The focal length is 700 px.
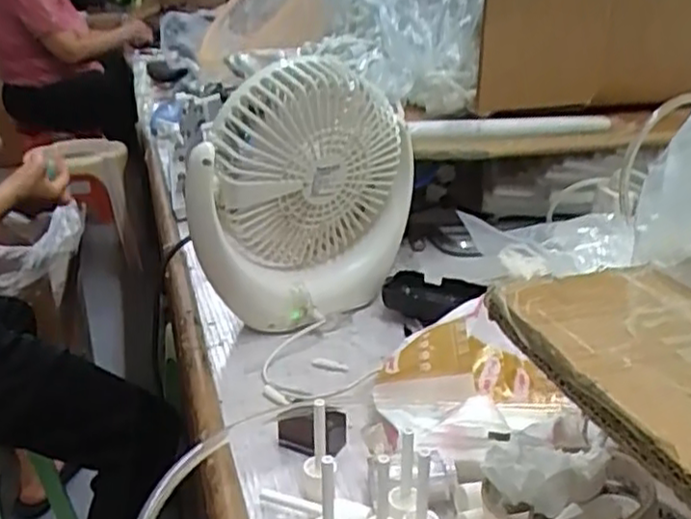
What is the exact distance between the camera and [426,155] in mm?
674

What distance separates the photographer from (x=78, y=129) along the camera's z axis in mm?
2484

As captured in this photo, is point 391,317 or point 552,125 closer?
point 391,317

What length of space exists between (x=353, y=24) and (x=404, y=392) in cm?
71.9

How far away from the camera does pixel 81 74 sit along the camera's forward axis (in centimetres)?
254.4

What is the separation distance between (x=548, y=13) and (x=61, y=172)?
72.2 centimetres

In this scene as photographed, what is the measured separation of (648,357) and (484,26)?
52.5cm

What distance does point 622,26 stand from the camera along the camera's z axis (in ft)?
2.742

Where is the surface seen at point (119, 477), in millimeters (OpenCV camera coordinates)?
(-329, 316, 1017)

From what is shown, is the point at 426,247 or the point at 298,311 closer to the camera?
the point at 298,311

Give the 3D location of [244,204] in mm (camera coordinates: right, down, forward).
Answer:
(-78, -43, 543)

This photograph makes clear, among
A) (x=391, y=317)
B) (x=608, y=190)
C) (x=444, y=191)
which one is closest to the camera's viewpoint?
(x=391, y=317)

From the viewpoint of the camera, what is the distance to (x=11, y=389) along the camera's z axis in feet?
3.205

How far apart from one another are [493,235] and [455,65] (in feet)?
0.823

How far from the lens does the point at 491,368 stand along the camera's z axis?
48.1cm

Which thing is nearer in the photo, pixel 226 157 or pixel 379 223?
pixel 226 157

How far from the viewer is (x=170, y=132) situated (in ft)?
3.950

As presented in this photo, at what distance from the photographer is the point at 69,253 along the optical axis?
1402mm

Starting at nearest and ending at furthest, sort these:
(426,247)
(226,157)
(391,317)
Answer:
1. (226,157)
2. (391,317)
3. (426,247)

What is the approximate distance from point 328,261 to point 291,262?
0.033m

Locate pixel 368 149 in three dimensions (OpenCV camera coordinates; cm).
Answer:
(1.9, -9.1, 58.3)

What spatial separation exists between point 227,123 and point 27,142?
2.306 meters

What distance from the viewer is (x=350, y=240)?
648mm
